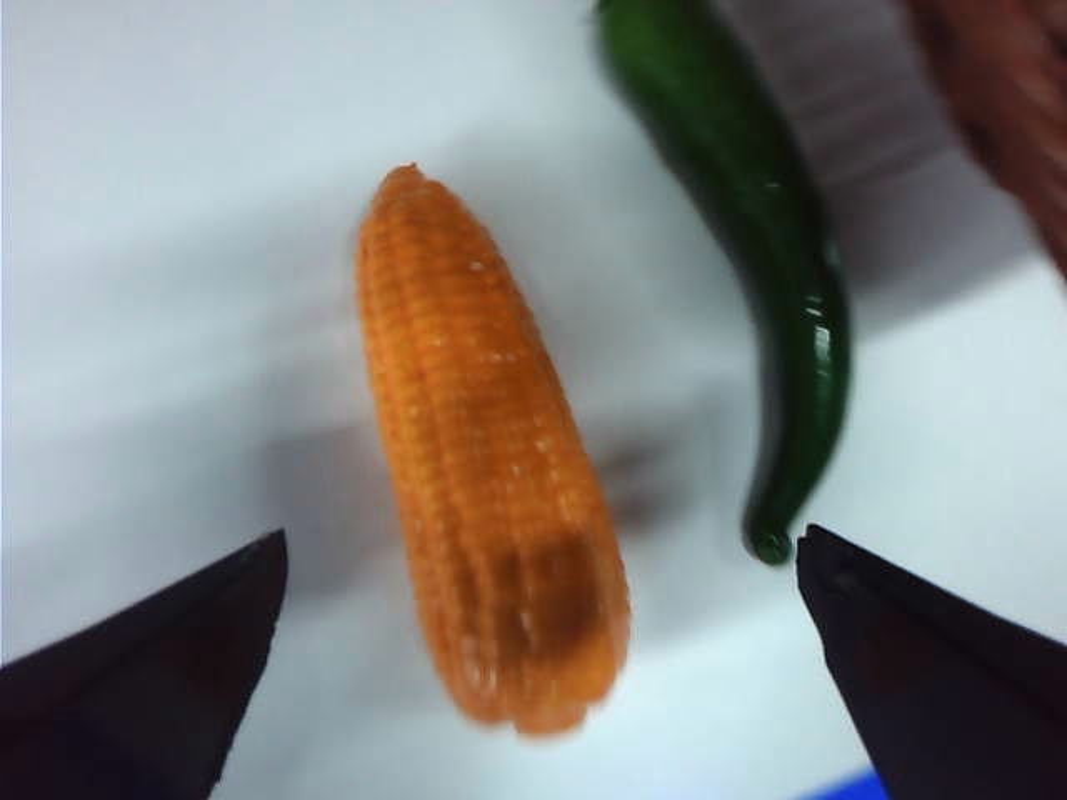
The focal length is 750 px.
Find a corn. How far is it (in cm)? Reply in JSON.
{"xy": [509, 537], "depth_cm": 16.3}
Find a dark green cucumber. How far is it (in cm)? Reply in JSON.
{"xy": [691, 82], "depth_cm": 19.5}
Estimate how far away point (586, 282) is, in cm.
21.7
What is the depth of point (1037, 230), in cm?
14.9
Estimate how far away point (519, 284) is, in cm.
21.5
